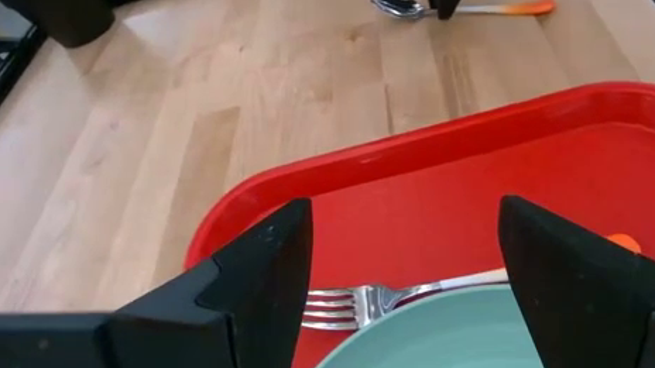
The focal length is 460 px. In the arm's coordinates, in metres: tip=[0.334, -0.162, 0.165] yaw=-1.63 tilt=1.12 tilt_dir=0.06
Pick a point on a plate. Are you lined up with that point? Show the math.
Plate: at (443, 343)
Where the gripper would land, going straight down: below the image
Error right in the image ≈ -0.002 m
Error up in the image ≈ 0.025 m
Image right, in the arm's axes = (cos(yaw), sin(yaw)) = (cos(-1.63), sin(-1.63)) = (-0.059, -0.998)
Image up, in the arm's axes = (-sin(yaw), cos(yaw)) = (0.998, -0.059)
Move = error right × image right + error up × image up = -0.002 × (-0.059, -0.998) + 0.025 × (0.998, -0.059) = (0.025, 0.001) m
Goal = tip + move = (0.334, -0.162) + (0.025, 0.001) = (0.359, -0.161) m
Distance to move = √(0.025² + 0.001²) = 0.025 m
Lined up (within 0.02 m)? 0.025 ≥ 0.02, so no
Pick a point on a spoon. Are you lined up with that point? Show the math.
Spoon: at (487, 9)
Where the gripper would land, going straight down: below the image
Error right in the image ≈ 0.073 m
Error up in the image ≈ 0.321 m
Image right, in the arm's axes = (cos(yaw), sin(yaw)) = (cos(-1.63), sin(-1.63)) = (-0.059, -0.998)
Image up, in the arm's axes = (-sin(yaw), cos(yaw)) = (0.998, -0.059)
Move = error right × image right + error up × image up = 0.073 × (-0.059, -0.998) + 0.321 × (0.998, -0.059) = (0.316, -0.092) m
Goal = tip + move = (0.334, -0.162) + (0.316, -0.092) = (0.650, -0.254) m
Distance to move = √(0.316² + (-0.092)²) = 0.329 m
Lined up (within 0.02 m)? 0.329 ≥ 0.02, so no
